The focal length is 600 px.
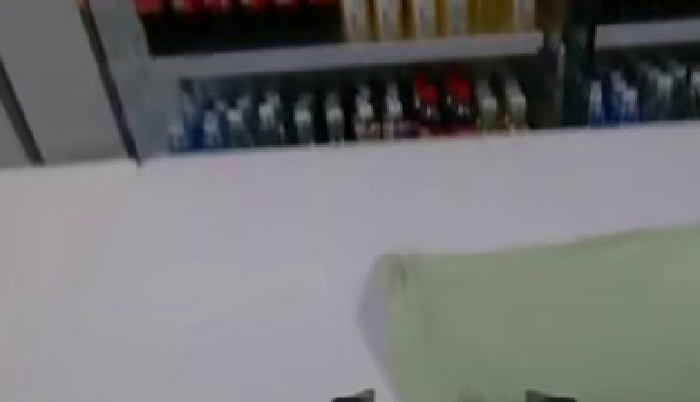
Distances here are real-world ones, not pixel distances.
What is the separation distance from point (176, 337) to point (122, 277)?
10.1cm

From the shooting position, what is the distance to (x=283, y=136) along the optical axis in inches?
56.60

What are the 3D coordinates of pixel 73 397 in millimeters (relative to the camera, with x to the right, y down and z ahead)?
(-180, 129, 399)

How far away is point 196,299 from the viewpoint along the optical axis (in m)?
0.477

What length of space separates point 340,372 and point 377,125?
1.057 metres

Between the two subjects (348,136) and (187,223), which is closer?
(187,223)

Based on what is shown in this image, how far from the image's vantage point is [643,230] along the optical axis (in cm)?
48.9

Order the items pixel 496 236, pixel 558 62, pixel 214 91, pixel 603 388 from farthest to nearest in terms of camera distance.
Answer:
pixel 214 91 > pixel 558 62 > pixel 496 236 > pixel 603 388

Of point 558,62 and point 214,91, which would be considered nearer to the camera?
point 558,62

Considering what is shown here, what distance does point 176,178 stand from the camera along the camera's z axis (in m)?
0.660

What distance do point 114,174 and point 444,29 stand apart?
862 mm

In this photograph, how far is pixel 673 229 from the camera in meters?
0.481

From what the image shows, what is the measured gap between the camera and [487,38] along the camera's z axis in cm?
129.6

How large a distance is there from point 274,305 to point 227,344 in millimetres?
49

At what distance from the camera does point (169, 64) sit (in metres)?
1.359

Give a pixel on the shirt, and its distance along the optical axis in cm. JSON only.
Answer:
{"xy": [688, 337], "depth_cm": 37.7}

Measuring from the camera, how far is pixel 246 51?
1.330 m

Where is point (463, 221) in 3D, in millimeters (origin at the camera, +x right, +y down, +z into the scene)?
(104, 19, 530)
